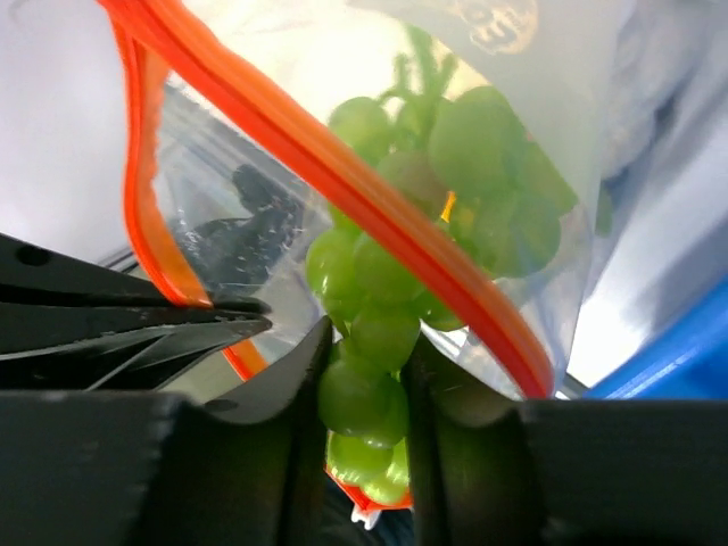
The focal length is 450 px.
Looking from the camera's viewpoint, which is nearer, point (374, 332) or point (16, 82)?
point (374, 332)

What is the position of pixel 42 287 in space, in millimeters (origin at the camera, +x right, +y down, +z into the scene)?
(-112, 9, 143)

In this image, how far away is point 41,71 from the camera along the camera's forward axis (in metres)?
0.50

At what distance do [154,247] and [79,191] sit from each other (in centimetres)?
57.5

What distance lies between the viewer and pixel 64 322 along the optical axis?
0.14 meters

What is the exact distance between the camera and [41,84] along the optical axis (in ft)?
1.66

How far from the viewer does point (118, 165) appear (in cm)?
64.4

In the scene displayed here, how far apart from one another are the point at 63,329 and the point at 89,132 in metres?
0.56

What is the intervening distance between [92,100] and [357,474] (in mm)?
630

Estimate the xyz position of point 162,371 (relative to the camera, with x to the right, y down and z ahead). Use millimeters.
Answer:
(-96, 49, 195)

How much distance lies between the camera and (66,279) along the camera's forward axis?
0.493ft

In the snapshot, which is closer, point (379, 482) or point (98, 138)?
point (379, 482)

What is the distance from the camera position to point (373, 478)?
4.87 inches

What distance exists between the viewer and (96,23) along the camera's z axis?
1.679 feet

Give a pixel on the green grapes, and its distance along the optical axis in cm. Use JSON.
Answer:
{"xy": [375, 330], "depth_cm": 11.6}

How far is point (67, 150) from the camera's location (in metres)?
0.57

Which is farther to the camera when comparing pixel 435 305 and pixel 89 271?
pixel 89 271

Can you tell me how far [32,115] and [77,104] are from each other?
0.174ft
